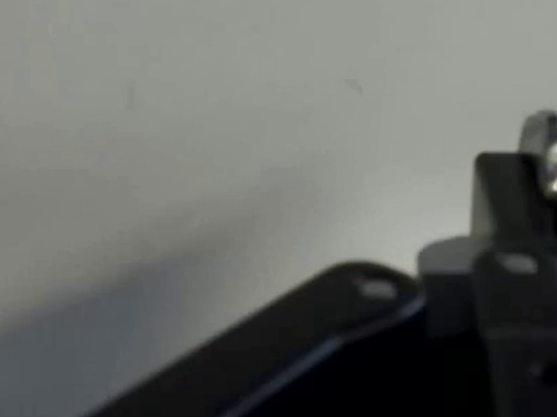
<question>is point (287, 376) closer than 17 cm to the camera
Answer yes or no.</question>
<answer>Yes</answer>
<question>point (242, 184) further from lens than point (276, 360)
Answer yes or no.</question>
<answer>Yes</answer>
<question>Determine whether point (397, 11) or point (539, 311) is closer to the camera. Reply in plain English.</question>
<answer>Looks like point (539, 311).</answer>
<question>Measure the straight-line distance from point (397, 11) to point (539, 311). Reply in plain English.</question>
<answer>It comes to 13.7 cm.</answer>
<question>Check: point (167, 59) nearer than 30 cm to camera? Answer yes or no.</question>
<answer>Yes</answer>
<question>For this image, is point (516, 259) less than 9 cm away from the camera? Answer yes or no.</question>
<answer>No</answer>
